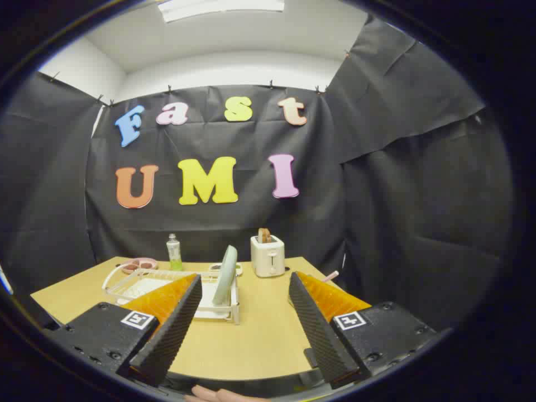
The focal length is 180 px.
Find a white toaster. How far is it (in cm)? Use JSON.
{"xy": [267, 255], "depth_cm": 70.8}
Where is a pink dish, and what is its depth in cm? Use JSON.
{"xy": [139, 264], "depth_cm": 76.4}
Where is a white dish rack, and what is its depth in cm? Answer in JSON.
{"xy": [149, 285], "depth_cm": 56.1}
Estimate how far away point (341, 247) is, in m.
1.102
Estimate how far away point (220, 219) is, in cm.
104.2
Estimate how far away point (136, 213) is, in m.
0.967
